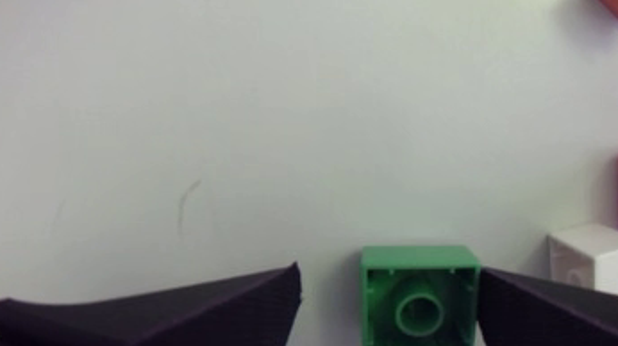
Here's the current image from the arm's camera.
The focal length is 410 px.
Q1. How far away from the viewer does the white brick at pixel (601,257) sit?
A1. 3.3 inches.

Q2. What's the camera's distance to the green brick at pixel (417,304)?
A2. I'd say 4.0 inches.

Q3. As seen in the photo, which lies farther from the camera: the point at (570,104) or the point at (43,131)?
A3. the point at (43,131)

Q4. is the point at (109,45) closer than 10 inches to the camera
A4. Yes

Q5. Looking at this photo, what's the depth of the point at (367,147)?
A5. Estimated at 4.8 inches.

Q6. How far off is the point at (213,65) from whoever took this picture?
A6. Close to 5.1 inches.

